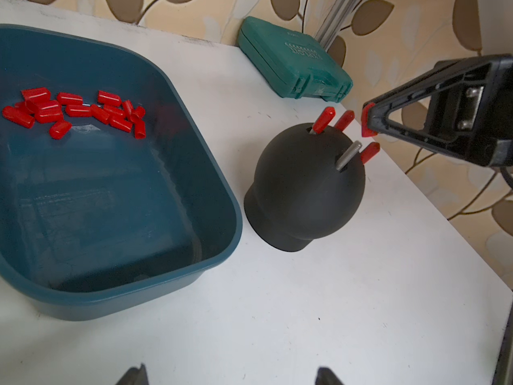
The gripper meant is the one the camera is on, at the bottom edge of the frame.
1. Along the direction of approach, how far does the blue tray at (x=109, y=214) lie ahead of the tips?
The blue tray at (x=109, y=214): 162 mm.
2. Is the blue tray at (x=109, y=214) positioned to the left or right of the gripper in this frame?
left
